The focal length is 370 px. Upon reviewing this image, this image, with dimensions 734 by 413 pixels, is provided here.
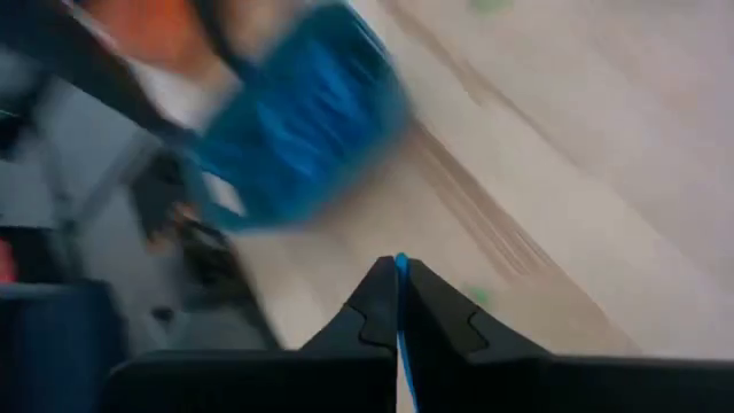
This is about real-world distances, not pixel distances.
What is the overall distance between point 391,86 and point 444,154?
0.207 ft

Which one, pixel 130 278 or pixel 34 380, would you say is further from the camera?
pixel 130 278

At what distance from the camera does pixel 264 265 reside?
0.994ft

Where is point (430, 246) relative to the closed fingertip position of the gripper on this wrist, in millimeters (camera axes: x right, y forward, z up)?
(30, 129, -5)

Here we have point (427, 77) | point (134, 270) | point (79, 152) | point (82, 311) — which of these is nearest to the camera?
point (427, 77)

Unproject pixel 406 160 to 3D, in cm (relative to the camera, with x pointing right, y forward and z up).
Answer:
(2.6, 25.5, 3.3)

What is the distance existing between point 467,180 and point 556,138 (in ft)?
0.182

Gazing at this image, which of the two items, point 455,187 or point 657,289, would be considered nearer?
point 657,289

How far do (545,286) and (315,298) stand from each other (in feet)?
0.509

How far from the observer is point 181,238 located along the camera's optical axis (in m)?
0.308

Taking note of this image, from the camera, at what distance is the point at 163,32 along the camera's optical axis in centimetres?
34.1

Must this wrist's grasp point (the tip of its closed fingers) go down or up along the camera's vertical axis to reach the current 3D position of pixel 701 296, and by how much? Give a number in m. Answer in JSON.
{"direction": "down", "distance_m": 0.023}

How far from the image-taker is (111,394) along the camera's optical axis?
0.035 meters

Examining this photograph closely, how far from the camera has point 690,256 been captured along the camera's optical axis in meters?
0.177

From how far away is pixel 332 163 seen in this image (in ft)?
0.811

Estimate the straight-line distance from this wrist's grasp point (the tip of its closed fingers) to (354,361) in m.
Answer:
0.076

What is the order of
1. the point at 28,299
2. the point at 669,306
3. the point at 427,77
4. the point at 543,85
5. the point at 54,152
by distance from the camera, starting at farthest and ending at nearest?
1. the point at 54,152
2. the point at 28,299
3. the point at 427,77
4. the point at 543,85
5. the point at 669,306

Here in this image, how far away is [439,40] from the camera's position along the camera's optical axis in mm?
256

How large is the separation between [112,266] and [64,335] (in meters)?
1.008

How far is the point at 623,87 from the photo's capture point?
0.656ft

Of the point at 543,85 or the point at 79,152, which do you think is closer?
the point at 543,85

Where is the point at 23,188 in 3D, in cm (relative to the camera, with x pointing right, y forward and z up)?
(-229.8, 246.0, 13.5)

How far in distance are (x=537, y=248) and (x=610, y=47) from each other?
119mm

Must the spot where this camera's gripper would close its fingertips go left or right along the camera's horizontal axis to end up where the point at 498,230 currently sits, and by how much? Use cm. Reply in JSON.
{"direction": "right", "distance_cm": 6.7}

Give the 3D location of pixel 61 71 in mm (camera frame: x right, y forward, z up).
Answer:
(-99, 119, 44)

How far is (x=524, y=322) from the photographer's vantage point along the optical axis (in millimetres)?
207

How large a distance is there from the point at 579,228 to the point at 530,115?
72mm
